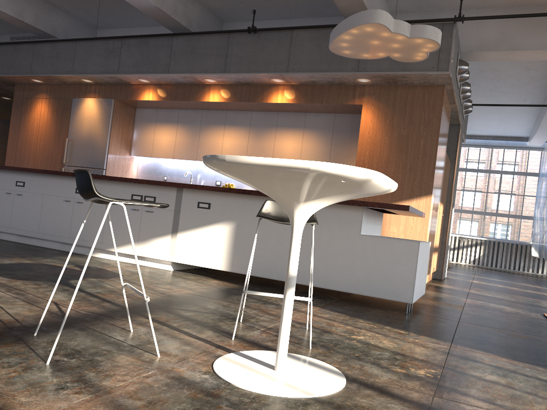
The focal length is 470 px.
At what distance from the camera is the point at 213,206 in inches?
196

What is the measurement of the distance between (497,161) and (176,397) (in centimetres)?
1457

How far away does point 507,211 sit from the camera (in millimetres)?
14326

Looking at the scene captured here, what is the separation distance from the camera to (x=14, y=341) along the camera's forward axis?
86.1 inches

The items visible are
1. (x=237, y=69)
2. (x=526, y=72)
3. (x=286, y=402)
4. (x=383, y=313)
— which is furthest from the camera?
(x=526, y=72)

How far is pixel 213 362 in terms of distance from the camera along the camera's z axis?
224 centimetres

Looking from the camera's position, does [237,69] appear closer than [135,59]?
Yes

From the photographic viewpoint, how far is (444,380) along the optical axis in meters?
2.40

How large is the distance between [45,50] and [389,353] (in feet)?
27.2

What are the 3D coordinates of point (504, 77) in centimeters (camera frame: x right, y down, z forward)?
(409, -269, 919)

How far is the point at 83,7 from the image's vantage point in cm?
826

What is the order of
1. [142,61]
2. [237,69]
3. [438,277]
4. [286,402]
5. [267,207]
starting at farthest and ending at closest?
[438,277], [142,61], [237,69], [267,207], [286,402]

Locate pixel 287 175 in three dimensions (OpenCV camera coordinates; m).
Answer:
(-0.03, -0.16, 1.89)

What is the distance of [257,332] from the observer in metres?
2.91

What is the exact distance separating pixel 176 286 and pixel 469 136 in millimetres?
12599

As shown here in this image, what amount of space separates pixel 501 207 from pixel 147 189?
39.6 ft

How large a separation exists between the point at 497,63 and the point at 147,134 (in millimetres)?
6480

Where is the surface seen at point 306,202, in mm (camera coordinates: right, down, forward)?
(59, -57, 2105)

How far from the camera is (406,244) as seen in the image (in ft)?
13.8

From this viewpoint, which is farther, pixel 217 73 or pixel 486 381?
pixel 217 73

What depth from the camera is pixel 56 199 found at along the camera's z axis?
5821 millimetres

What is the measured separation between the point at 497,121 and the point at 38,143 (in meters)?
11.0

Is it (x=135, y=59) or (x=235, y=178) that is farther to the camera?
(x=135, y=59)
